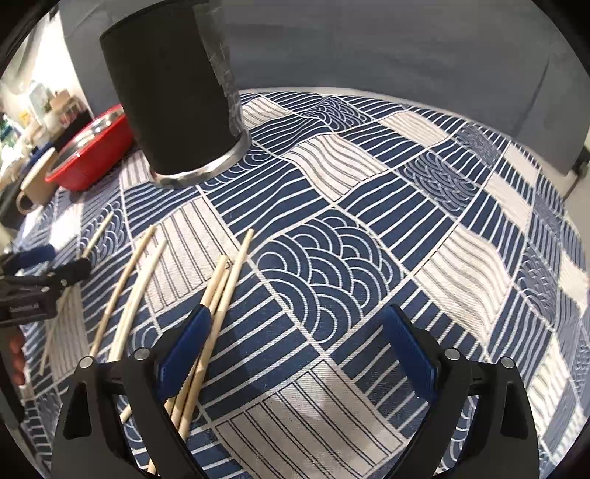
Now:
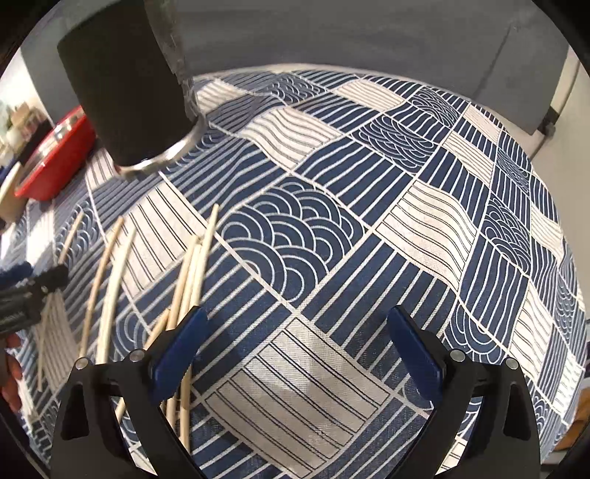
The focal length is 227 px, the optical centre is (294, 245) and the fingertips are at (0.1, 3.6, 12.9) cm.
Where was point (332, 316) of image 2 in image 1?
[361, 363]
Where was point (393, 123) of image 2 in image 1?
[437, 161]
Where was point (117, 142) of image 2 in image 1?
[156, 148]
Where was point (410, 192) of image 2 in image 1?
[450, 238]
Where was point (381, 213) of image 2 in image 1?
[421, 259]
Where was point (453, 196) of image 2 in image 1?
[492, 243]
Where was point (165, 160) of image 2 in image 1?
[204, 173]
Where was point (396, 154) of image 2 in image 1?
[439, 195]
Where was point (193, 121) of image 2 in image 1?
[236, 137]
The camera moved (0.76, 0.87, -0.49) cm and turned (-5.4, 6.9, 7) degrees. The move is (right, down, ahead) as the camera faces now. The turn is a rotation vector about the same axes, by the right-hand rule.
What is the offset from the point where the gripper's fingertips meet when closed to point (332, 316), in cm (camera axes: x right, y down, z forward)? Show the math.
Same point in image 1: (361, 363)
Lens distortion: too large to triangulate
Depth by eye ≈ 11.9 cm
Right of the camera ≈ 2.1 cm
Down from the camera ≈ 3.9 cm
Offset = (right, down, depth) − fingertips = (2.1, 3.9, 11.9) − (0.1, 3.6, 12.9) = (2.0, 0.3, -1.0) cm
Is that point where the fingertips would close? maybe
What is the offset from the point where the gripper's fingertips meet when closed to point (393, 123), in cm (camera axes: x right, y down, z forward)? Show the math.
Same point in image 1: (437, 161)
Lens distortion: too large to triangulate
Depth by eye ≈ 20.6 cm
Right of the camera ≈ 10.9 cm
Down from the camera ≈ -13.4 cm
Offset = (right, down, depth) − fingertips = (10.9, -13.4, 20.6) − (0.1, 3.6, 12.9) = (10.8, -17.0, 7.7) cm
Is that point where the fingertips would close? no
